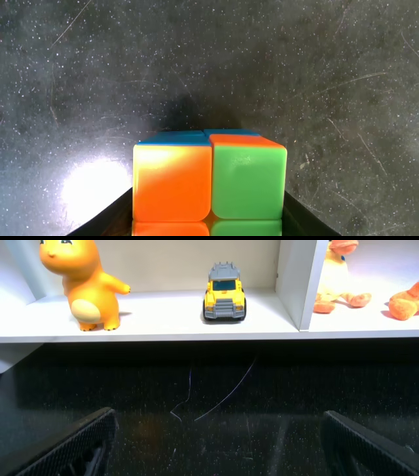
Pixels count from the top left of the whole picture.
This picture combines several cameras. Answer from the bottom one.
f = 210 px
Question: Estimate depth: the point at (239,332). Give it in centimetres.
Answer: Looks like 30.5 cm.

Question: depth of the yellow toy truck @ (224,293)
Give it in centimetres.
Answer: Maybe 31.1 cm.

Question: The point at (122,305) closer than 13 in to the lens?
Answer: No

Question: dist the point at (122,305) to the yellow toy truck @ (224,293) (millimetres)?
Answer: 225 mm

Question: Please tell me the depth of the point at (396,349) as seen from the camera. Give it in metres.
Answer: Approximately 0.411 m.

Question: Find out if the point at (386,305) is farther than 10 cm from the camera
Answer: Yes

